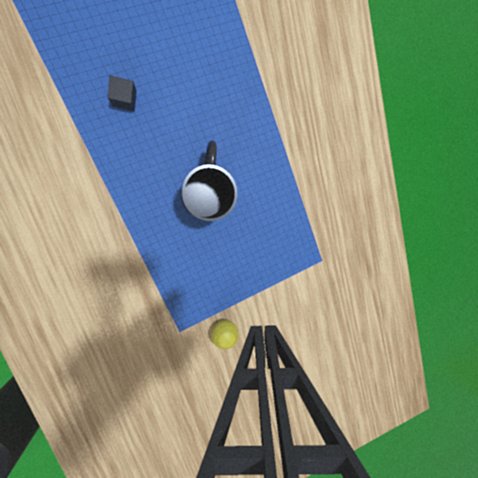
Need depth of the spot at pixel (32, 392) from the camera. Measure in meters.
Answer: 0.340 m
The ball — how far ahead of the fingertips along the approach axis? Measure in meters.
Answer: 0.180 m
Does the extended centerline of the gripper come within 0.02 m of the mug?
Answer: no
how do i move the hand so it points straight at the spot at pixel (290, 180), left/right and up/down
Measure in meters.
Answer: 0.073 m right, 0.009 m up
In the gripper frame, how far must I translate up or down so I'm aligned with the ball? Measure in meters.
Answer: 0.190 m down
